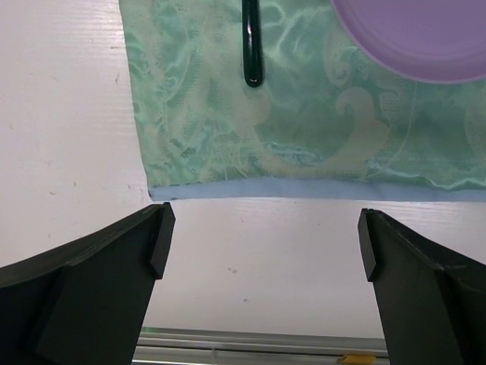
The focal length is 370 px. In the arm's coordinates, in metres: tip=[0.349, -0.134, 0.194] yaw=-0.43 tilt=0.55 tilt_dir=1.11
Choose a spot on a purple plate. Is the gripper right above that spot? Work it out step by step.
Purple plate: at (440, 15)
Going straight down, the gripper lands at: (269, 128)
Gap right in the picture ≈ 0.134 m
Gap up in the picture ≈ 0.090 m
Picture right, in the arm's axes = (cos(yaw), sin(yaw)) = (cos(-0.43), sin(-0.43)) = (0.909, -0.417)
Picture up, in the arm's axes = (-sin(yaw), cos(yaw)) = (0.417, 0.909)
Move = gap right × picture right + gap up × picture up = 0.134 × (0.909, -0.417) + 0.090 × (0.417, 0.909) = (0.159, 0.026) m
New position = tip + move = (0.349, -0.134) + (0.159, 0.026) = (0.508, -0.108) m
Length of the move = √(0.159² + 0.026²) = 0.161 m
Lined up (within 0.02 m)? 0.161 ≥ 0.02, so no
